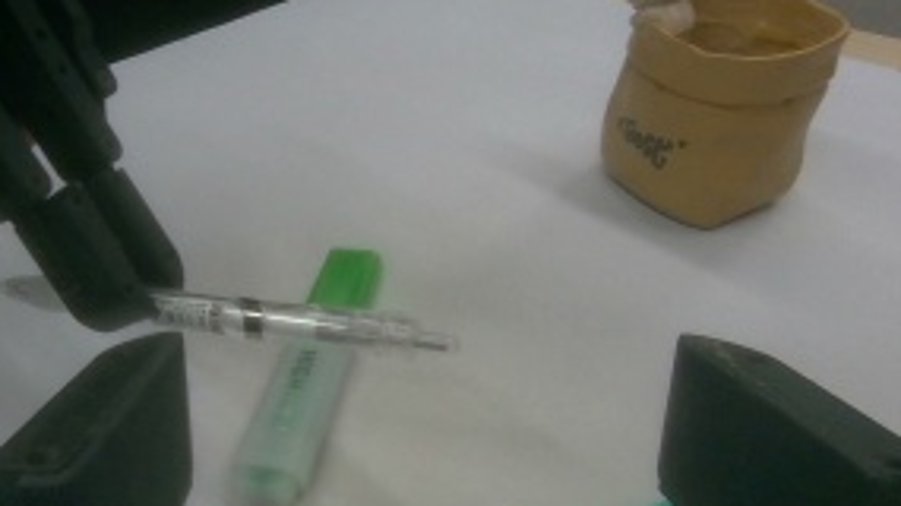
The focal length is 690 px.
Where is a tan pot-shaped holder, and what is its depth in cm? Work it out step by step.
Location: (719, 96)
Opposite edges: (622, 64), (806, 132)
Size in pixels = sqrt((806 - 622)^2 + (132 - 64)^2) = 196 px
Physical size ≈ 7.7 cm
Depth = focal length * physical size / size in pixels = 690 * 7.7 / 196 = 27.1 cm
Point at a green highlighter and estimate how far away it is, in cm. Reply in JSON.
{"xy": [305, 377], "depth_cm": 24.1}
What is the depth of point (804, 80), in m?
0.25
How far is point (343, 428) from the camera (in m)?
0.24
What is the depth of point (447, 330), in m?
0.27
